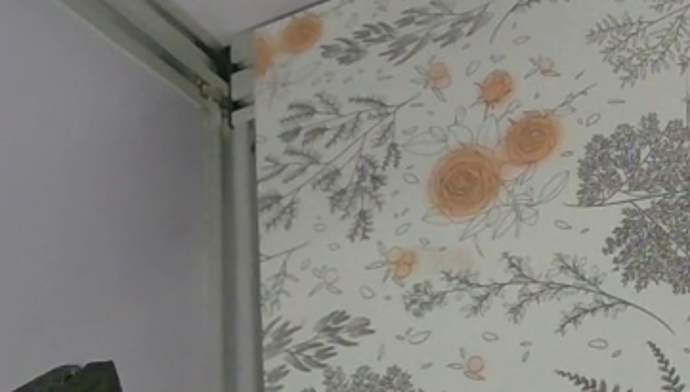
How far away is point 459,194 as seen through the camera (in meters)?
0.424

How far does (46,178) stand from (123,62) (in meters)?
0.109

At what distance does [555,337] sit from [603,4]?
0.589 feet

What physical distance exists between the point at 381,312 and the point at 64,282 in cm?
15.1

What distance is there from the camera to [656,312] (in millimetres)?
354

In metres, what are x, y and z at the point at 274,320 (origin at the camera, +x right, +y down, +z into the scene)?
(-0.034, 0.063, 0.450)

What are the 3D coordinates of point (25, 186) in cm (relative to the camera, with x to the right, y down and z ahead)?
(-14.8, -0.6, 42.5)

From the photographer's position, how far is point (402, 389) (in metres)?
0.401

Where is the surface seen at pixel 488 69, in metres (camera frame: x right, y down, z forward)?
(0.079, -0.069, 0.444)

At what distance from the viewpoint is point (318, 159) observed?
0.475 meters

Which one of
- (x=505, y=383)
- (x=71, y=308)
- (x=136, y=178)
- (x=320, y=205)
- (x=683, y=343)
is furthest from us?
(x=136, y=178)

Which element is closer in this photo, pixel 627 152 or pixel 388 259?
pixel 627 152

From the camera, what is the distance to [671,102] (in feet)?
1.266

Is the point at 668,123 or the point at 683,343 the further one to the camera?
the point at 668,123

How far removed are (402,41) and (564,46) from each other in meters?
0.100

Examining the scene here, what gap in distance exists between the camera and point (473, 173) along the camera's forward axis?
0.425m

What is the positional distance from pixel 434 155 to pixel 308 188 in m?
0.076

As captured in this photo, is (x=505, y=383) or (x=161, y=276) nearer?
(x=505, y=383)

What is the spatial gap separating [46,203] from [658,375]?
0.298 m

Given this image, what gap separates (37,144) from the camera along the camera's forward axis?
0.439 meters

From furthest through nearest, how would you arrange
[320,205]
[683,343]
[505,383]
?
[320,205] → [505,383] → [683,343]

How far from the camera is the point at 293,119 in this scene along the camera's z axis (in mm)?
496

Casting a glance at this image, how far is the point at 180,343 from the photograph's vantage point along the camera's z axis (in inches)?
19.21
